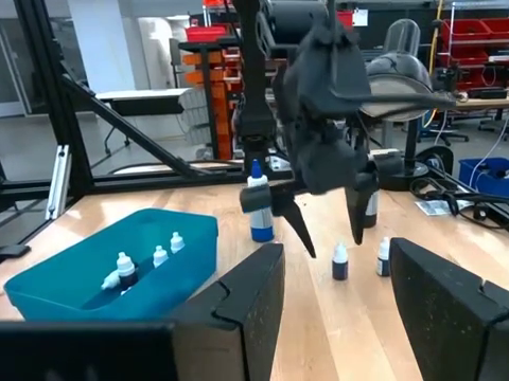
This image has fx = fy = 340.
**Scanning sideways across the image, starting from which edge, left or right, would the blue crate located at x=52, y=290 turn up later?
[a] left
[b] right**
b

**For someone behind the camera facing the same way, is the blue crate located at x=52, y=290 on their left-hand side?
[a] yes
[b] no**
a

